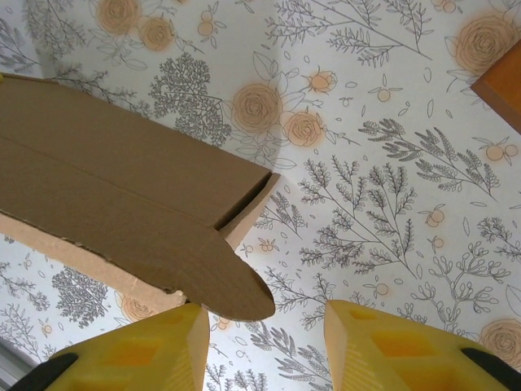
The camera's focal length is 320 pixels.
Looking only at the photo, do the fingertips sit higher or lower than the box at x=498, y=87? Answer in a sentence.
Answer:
In the photo, the fingertips appear lower than the box at x=498, y=87.
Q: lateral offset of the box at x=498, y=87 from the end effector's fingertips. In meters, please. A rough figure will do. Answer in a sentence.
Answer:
Centering the tool tip on the box at x=498, y=87 calls for a sideways translation of 0.16 meters to the right.
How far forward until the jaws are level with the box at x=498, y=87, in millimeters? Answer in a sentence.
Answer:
Counting only the direction the gripper points, the box at x=498, y=87 is ahead of the jaw tips by 151 millimeters.
